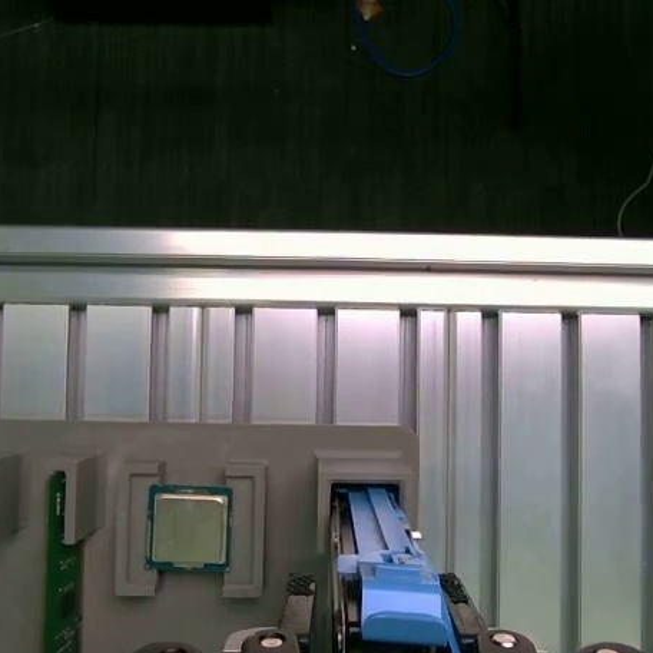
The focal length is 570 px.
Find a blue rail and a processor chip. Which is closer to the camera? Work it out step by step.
Blue rail: pixel (384, 574), depth ≈ 13.8 cm
Processor chip: pixel (189, 526), depth ≈ 24.8 cm
Depths: 13.8 < 24.8
Closer: blue rail
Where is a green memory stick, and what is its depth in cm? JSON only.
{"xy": [56, 602], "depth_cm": 23.9}
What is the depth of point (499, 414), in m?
0.275
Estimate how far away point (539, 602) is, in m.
0.272
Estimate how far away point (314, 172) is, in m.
1.113
